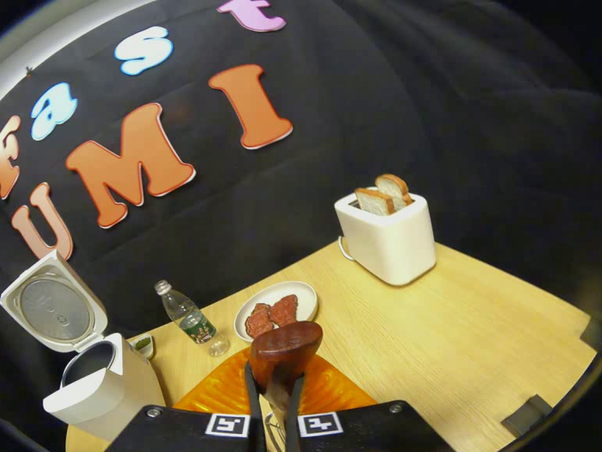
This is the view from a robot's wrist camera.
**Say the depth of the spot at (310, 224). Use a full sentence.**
The spot at (310, 224) lies at roughly 79.3 centimetres from the camera.

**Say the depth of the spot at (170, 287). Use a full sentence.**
The spot at (170, 287) lies at roughly 40.6 centimetres from the camera.

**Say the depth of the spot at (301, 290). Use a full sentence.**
The spot at (301, 290) lies at roughly 56.0 centimetres from the camera.

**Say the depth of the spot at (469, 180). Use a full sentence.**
The spot at (469, 180) lies at roughly 69.7 centimetres from the camera.

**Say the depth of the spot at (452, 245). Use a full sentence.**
The spot at (452, 245) lies at roughly 88.7 centimetres from the camera.

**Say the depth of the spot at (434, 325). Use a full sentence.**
The spot at (434, 325) lies at roughly 32.8 centimetres from the camera.

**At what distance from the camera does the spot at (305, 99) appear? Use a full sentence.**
The range from the camera to the spot at (305, 99) is 67.8 centimetres.

